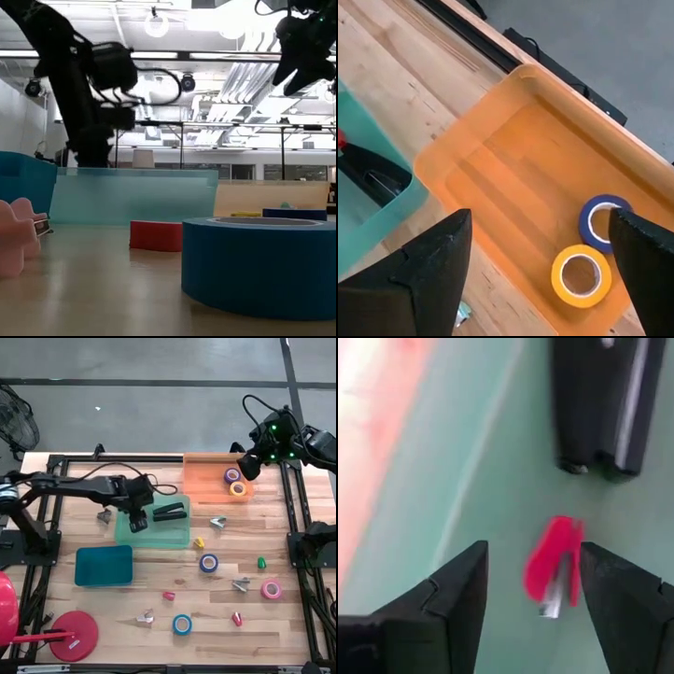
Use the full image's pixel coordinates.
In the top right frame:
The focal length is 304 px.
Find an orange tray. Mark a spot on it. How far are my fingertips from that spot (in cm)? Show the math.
Where the fingertips would meet: at (545, 220), depth: about 10.9 cm
Orange tray: at (520, 148), depth: about 39.2 cm
Ahead = object depth - fingertip depth = 39.2 - 10.9 = 28.3 cm
Right of the fingertips: about -0.5 cm
Down from the fingertips: about -4.4 cm
Distance = sqrt(ahead^2 + right^2 + down^2) = sqrt(28.3^2 + (-0.5)^2 + (-4.4)^2) = 28.6 cm
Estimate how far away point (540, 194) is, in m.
0.37
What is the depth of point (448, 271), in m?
0.08
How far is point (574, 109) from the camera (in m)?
0.36
